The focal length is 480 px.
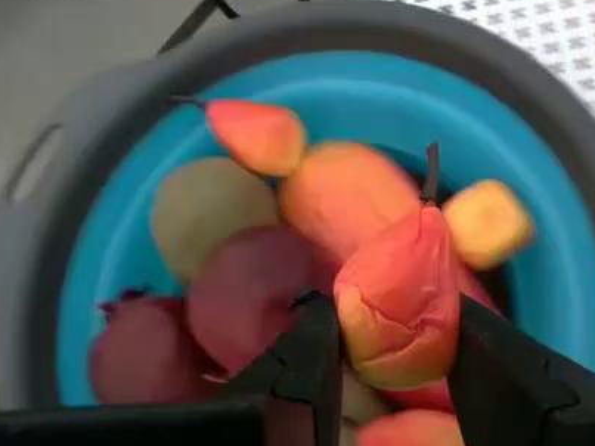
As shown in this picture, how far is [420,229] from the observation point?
0.301ft

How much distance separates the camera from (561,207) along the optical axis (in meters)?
0.136

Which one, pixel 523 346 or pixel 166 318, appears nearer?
pixel 523 346

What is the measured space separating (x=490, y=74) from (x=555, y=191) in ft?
0.135

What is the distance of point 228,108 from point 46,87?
1.965 m

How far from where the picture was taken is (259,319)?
0.137m

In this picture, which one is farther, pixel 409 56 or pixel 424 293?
pixel 409 56

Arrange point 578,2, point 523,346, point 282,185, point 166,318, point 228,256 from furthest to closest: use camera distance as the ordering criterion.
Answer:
point 578,2
point 282,185
point 166,318
point 228,256
point 523,346

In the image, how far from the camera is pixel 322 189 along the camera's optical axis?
17.8cm

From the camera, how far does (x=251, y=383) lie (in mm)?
66

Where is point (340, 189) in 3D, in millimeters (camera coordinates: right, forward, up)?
(16, 174, 12)

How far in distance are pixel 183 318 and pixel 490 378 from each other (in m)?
0.117

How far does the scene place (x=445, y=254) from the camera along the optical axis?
0.091m

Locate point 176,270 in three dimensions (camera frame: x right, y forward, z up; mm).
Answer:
(-43, 176, -17)

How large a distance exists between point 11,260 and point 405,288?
0.149m

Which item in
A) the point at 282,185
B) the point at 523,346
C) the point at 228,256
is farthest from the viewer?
the point at 282,185

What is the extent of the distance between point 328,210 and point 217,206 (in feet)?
0.129

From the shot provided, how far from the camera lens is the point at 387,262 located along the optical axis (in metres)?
0.090

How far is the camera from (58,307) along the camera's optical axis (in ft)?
0.593

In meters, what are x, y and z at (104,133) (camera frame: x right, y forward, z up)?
(-0.070, 0.183, 0.033)

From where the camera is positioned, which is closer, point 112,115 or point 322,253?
point 322,253

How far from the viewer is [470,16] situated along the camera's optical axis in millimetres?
232
